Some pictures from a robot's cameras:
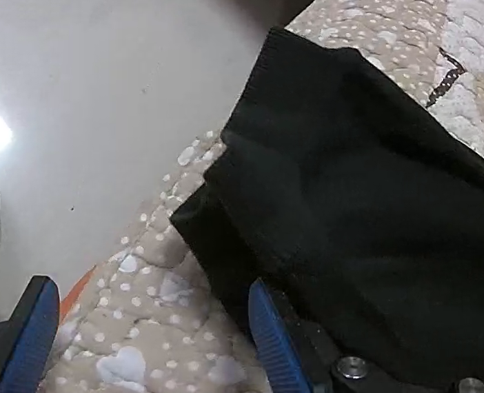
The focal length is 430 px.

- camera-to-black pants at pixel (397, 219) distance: 0.147 m.
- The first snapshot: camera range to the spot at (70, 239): 0.441 m.
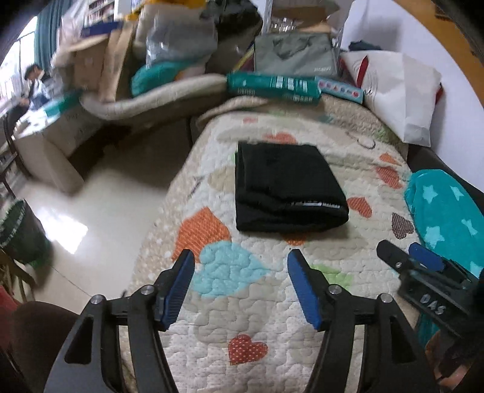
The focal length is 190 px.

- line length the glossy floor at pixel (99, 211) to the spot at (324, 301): 0.960 m.
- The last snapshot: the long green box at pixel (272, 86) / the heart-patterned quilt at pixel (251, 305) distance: 0.626 m.
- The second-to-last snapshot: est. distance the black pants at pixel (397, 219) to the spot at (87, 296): 0.121 m.
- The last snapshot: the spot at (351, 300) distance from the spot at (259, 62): 0.961 m.
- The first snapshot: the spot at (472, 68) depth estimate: 0.259 m.
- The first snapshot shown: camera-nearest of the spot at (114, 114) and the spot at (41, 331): The spot at (41, 331).
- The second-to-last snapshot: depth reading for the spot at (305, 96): 0.155 m.
